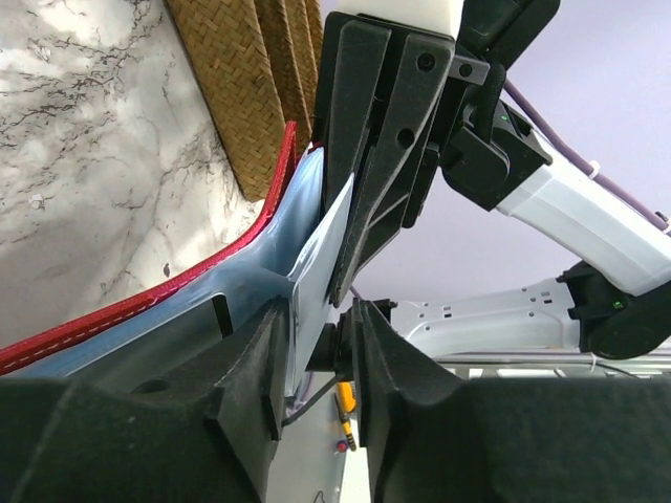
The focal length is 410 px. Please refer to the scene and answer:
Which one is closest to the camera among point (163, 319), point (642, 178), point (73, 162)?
point (163, 319)

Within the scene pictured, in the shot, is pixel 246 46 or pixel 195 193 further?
pixel 195 193

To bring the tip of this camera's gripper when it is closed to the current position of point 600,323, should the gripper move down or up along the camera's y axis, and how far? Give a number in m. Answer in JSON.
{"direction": "down", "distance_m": 0.046}

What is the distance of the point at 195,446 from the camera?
2.15 inches

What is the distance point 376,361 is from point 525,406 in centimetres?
5.8

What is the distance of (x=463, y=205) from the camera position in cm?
72.5

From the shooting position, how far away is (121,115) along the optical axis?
238 millimetres

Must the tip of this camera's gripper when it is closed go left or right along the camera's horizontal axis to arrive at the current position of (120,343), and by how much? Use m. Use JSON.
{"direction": "left", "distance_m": 0.053}

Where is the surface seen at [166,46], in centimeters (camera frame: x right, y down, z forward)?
(-12.1, -14.7, 28.4)

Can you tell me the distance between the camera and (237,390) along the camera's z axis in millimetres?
74

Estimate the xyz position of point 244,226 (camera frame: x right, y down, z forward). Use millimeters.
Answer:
(-96, -30, 421)

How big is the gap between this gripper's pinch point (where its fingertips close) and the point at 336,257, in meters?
0.03

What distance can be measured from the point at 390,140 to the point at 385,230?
0.191ft

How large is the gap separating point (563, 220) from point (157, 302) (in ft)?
1.04

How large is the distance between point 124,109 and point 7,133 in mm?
80

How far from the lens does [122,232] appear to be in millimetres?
237

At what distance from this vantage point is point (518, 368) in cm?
84.7

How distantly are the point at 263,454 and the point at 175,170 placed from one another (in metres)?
0.24

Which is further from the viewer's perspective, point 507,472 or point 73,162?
point 73,162

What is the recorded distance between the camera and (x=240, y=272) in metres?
0.13

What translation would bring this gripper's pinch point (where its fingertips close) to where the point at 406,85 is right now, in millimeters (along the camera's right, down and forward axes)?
(36, -94, 30)

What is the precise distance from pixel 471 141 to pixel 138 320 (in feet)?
0.76

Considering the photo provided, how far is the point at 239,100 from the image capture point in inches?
12.93

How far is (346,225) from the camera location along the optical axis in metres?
0.18

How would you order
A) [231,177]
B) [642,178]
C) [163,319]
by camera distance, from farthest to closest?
[642,178]
[231,177]
[163,319]

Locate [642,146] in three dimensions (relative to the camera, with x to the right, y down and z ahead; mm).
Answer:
(466, -170, 624)
